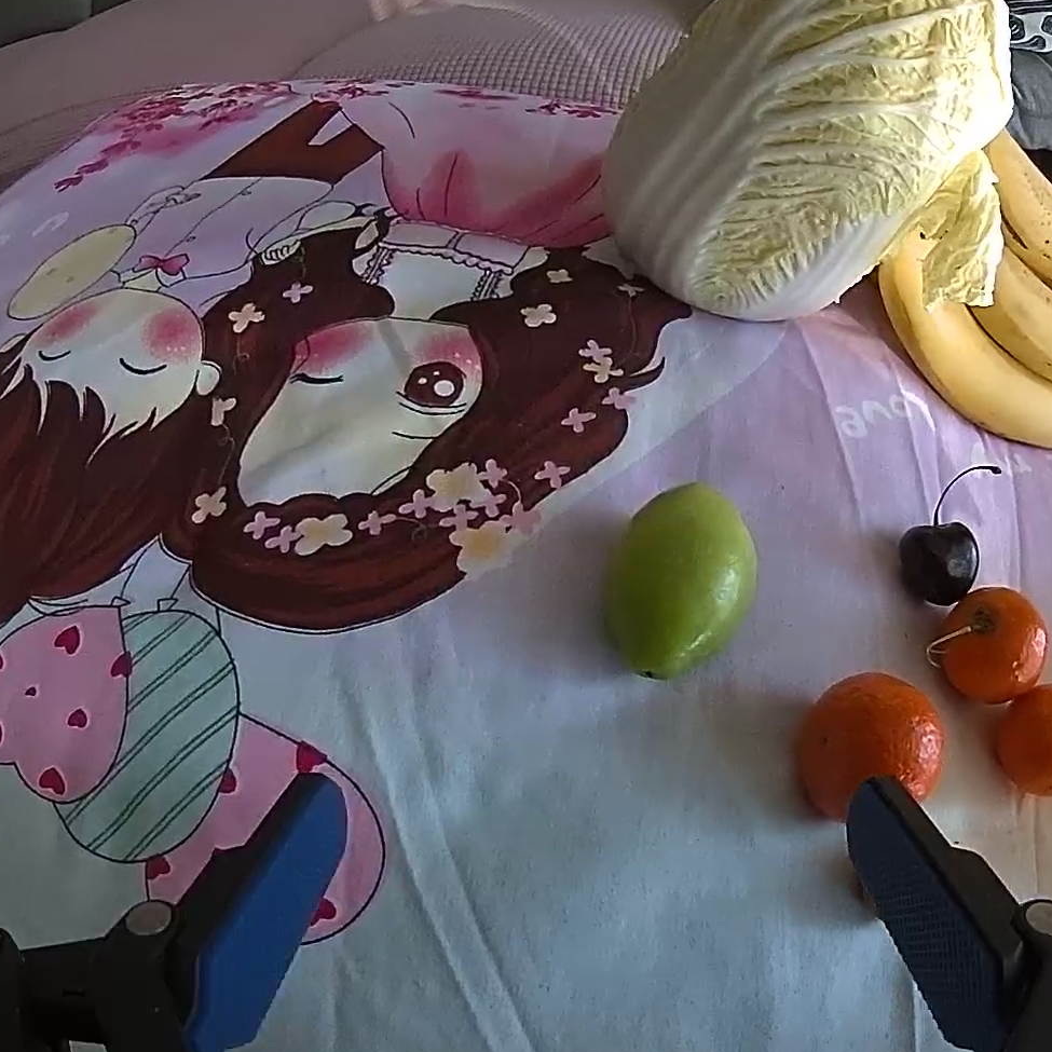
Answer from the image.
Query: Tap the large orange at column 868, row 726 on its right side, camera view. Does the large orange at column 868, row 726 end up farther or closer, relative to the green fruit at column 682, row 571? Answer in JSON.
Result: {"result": "closer"}
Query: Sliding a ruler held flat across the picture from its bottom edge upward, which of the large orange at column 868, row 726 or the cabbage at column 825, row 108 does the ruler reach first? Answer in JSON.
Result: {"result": "the large orange"}
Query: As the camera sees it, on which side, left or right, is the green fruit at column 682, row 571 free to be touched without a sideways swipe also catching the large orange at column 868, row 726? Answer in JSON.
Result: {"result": "left"}
